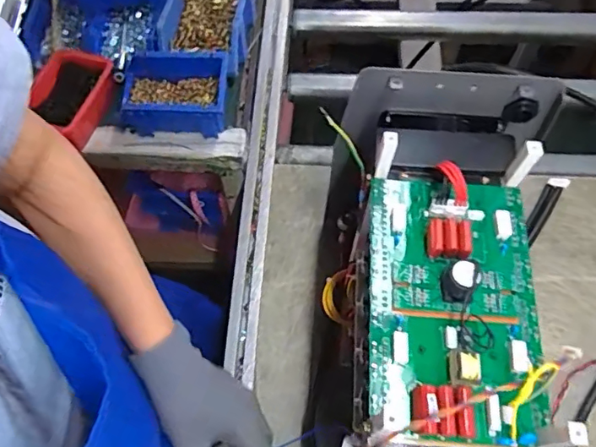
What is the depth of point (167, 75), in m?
0.719
